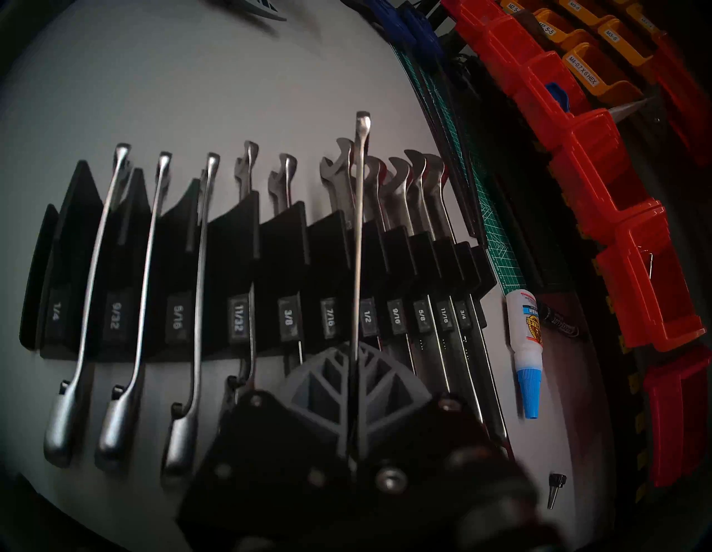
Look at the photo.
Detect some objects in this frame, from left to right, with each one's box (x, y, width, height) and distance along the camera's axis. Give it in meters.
green cutting mat: [394, 48, 132, 246], 0.269 m
red plastic bin: [470, 16, 73, 81], 0.300 m
white glue bottle: [506, 289, 37, 130], 0.209 m
red plastic bin: [513, 51, 78, 100], 0.233 m
red plastic bin: [550, 109, 110, 136], 0.196 m

